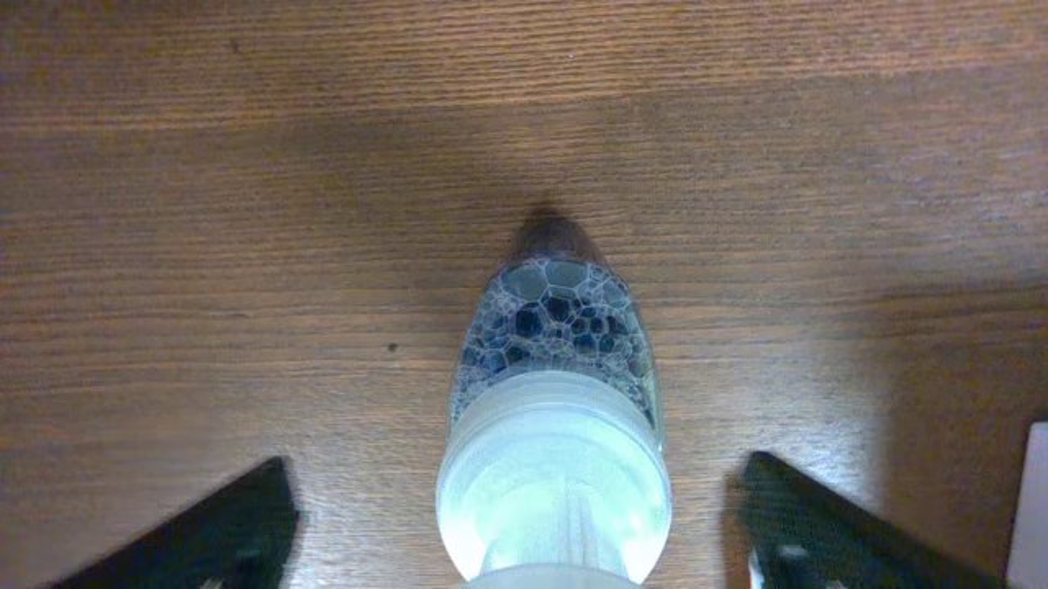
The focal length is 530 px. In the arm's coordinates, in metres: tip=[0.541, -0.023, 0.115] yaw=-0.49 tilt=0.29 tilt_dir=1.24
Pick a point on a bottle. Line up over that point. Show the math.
Bottle: pixel (554, 480)
Going straight down, the gripper lands at: (520, 483)
Gap right in the image ≈ 0.007 m
Gap up in the image ≈ 0.007 m
Image right, in the arm's axes = (cos(yaw), sin(yaw)) = (cos(-0.49), sin(-0.49)) = (0.882, -0.471)
Image up, in the arm's axes = (-sin(yaw), cos(yaw)) = (0.471, 0.882)
Move = gap right × image right + gap up × image up = 0.007 × (0.882, -0.471) + 0.007 × (0.471, 0.882) = (0.009, 0.003) m
New position = tip + move = (0.541, -0.023) + (0.009, 0.003) = (0.550, -0.020) m
Distance to move = √(0.009² + 0.003²) = 0.009 m
Lined up already (within 0.02 m)? 0.009 < 0.02, so yes
